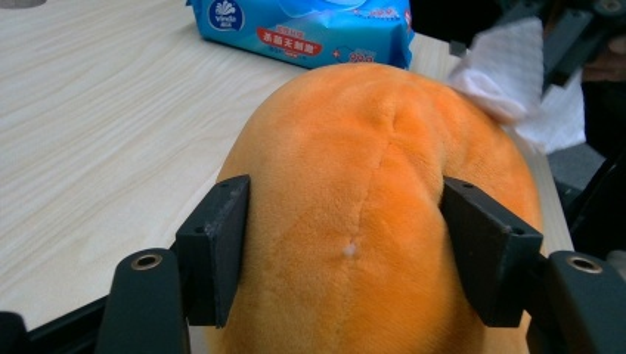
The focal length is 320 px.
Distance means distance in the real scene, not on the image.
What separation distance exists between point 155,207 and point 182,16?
0.259 m

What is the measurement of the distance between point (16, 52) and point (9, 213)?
0.556 feet

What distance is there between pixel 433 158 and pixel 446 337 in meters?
0.044

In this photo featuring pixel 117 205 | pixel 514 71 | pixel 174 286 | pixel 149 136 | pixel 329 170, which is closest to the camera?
pixel 174 286

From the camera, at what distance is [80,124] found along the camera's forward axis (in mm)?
207

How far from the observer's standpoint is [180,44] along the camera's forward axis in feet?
0.986

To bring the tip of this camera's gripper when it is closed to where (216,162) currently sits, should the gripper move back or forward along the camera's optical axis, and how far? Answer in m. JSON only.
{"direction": "forward", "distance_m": 0.090}

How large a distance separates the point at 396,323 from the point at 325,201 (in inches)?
1.22

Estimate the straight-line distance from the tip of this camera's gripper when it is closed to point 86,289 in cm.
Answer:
11.9

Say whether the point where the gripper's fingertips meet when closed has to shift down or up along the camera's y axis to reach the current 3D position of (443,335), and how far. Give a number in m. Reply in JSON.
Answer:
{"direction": "down", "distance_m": 0.028}

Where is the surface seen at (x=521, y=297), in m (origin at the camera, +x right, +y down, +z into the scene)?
(0.045, 0.026, 0.068)

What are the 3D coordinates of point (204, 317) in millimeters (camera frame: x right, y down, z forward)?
(-24, 31, 70)

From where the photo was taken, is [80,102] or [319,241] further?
[80,102]

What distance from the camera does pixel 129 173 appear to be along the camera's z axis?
0.611ft

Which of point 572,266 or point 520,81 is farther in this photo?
point 520,81

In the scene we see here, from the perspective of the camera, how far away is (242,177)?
9.2cm

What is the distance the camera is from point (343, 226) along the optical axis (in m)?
0.075

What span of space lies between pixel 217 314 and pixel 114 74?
0.828ft

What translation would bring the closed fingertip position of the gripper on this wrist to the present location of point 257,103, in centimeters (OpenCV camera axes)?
(-5.4, -6.6, 14.2)

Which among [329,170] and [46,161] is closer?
[329,170]

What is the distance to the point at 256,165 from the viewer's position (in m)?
0.094

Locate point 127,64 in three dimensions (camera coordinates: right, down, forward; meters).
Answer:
(-0.154, -0.094, 0.264)

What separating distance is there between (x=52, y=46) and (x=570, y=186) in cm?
161.1

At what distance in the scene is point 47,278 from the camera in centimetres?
13.9

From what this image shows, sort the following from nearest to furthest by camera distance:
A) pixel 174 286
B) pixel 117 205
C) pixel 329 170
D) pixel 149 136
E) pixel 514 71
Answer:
pixel 174 286, pixel 329 170, pixel 514 71, pixel 117 205, pixel 149 136

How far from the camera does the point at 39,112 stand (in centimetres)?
20.8

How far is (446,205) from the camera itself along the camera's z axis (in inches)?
3.34
